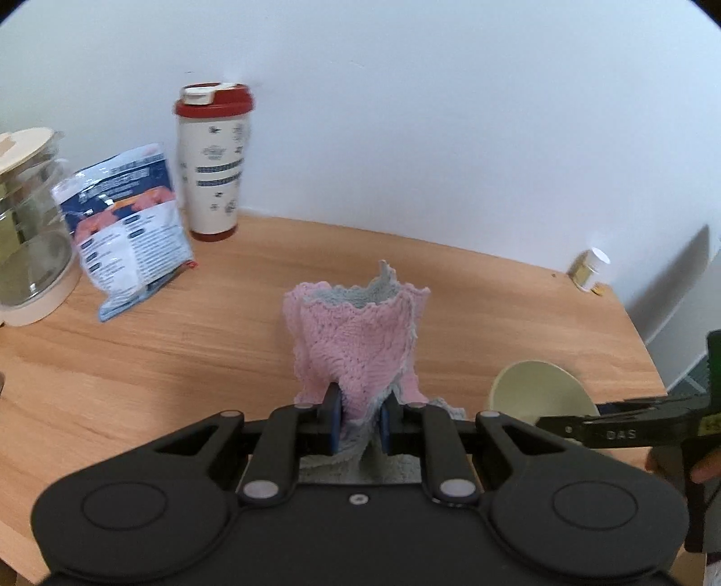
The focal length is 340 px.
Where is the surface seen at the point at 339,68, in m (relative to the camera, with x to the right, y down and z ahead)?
(-0.022, -0.258, 0.299)

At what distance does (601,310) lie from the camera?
1.465 ft

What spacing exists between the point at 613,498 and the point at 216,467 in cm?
8.7

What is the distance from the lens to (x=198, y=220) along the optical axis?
1.148ft

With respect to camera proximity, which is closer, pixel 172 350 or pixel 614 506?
pixel 614 506

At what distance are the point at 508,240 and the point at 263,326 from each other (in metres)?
0.360

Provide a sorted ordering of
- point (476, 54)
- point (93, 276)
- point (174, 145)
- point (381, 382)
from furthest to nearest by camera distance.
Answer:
1. point (174, 145)
2. point (476, 54)
3. point (93, 276)
4. point (381, 382)

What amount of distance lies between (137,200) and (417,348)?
0.309 meters

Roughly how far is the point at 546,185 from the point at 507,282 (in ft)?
0.482

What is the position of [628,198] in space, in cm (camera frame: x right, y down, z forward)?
(41.8, -17.0, 38.3)

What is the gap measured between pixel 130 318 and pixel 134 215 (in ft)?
0.323

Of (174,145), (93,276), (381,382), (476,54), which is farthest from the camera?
(174,145)

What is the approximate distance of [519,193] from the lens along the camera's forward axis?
40.2 centimetres

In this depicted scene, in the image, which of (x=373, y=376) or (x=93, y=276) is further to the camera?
(x=93, y=276)

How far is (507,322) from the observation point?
0.377m

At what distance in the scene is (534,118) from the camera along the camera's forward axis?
32.5 cm

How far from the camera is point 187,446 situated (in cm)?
7.5

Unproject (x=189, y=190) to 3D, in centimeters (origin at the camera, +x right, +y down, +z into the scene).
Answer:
(-18.5, -12.8, 32.1)

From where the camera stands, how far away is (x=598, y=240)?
445 mm

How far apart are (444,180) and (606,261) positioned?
0.972ft

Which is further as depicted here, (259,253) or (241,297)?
(259,253)

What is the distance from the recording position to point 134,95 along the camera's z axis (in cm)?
28.9

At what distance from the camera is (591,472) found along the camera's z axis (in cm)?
5.6
